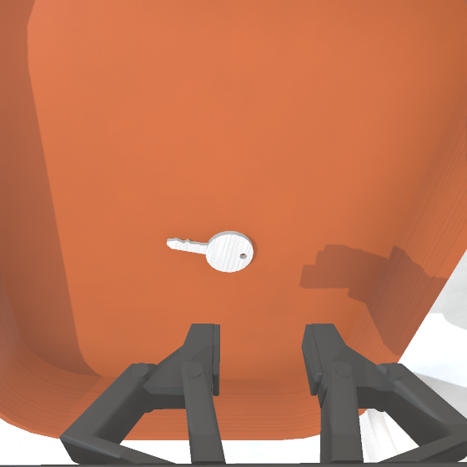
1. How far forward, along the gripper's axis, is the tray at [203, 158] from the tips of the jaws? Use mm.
83 mm
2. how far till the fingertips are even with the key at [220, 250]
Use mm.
78 mm
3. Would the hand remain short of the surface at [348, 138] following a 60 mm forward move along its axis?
yes
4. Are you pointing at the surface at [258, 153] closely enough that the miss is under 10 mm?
no
